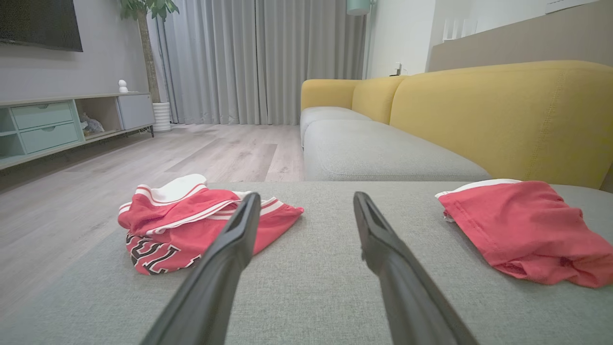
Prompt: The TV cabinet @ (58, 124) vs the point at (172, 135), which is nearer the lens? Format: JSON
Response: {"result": "TV cabinet @ (58, 124)"}

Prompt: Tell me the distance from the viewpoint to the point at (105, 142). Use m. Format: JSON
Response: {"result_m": 2.47}

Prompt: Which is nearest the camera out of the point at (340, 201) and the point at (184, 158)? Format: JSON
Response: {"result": "point at (340, 201)"}

